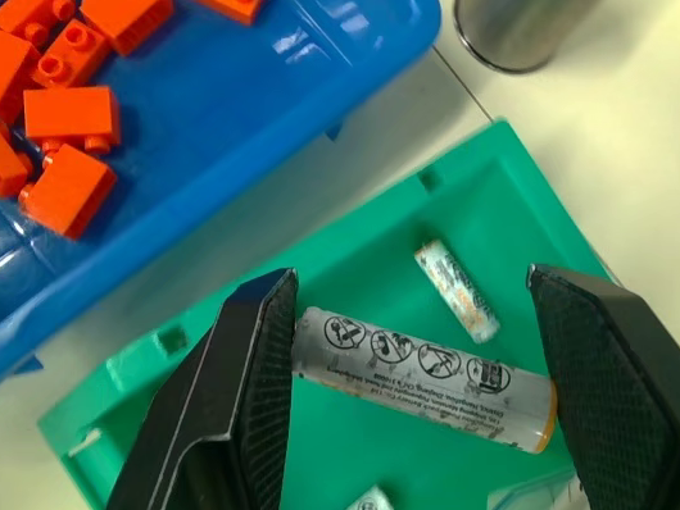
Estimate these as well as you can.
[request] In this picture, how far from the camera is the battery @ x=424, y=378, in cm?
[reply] 9.6
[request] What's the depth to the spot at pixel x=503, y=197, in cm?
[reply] 17.5
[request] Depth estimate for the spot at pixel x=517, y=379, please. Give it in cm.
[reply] 9.7
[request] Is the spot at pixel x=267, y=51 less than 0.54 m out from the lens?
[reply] yes
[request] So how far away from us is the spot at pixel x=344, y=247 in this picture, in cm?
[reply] 15.8
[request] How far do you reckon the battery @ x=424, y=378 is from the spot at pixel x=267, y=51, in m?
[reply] 0.181
